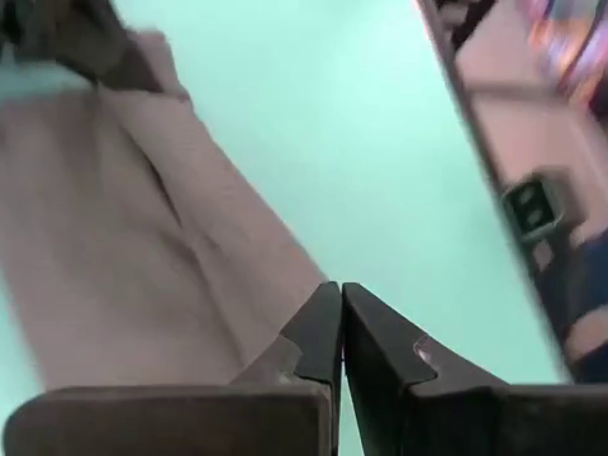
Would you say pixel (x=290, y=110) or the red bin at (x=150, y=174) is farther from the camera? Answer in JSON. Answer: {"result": null}
Pick the nearer of pixel (x=460, y=335) and pixel (x=366, y=323). Answer in JSON. Answer: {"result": "pixel (x=366, y=323)"}
Give an estimate of the distance between pixel (x=13, y=43) and the towel at (x=136, y=241). Use inches. Answer in JSON. Answer: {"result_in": 4.7}
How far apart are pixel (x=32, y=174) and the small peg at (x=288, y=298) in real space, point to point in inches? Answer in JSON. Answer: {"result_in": null}
If I drew a straight line from pixel (x=0, y=81) to pixel (x=17, y=226), how long would it be in inches? Answer in JSON. Answer: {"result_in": 4.0}
